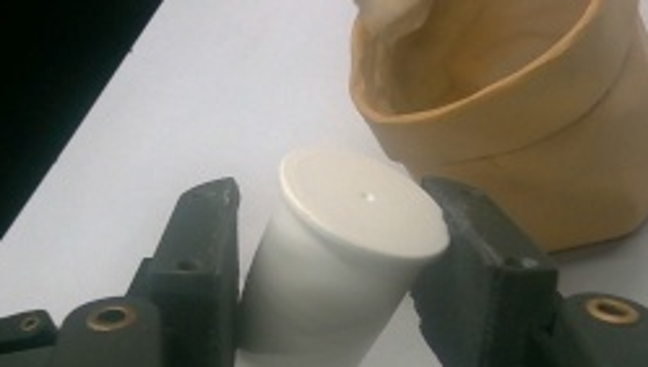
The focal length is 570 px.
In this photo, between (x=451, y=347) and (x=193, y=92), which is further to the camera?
(x=193, y=92)

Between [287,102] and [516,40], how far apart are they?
0.477ft

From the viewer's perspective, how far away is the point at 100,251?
13.46 inches

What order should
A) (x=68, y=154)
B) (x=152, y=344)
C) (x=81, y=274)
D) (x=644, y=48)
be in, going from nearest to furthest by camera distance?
(x=152, y=344) → (x=644, y=48) → (x=81, y=274) → (x=68, y=154)

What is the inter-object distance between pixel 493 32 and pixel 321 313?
0.14 m

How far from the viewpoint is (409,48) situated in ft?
0.58

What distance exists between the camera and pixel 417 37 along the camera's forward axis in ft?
0.58

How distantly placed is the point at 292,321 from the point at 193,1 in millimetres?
459

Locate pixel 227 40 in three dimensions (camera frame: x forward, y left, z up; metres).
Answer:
(0.410, 0.069, 0.102)

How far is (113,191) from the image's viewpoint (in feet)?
1.24

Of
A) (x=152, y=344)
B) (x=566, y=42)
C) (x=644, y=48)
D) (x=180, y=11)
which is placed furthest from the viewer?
(x=180, y=11)

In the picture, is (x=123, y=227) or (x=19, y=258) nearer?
(x=123, y=227)

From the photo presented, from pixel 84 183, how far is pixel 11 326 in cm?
29.5

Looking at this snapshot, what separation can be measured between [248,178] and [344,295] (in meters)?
0.21

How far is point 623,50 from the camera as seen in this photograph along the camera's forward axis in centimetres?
12.6

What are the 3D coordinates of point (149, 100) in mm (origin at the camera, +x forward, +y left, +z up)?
(429, 133, 63)

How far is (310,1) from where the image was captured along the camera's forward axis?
369 millimetres

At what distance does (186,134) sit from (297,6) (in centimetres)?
10.9

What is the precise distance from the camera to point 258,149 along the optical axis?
0.30m

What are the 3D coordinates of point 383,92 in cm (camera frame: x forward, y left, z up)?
(16.0, -1.6, 2.5)

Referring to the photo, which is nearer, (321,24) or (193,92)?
(321,24)

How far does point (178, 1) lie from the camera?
522 mm

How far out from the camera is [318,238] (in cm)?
8.4
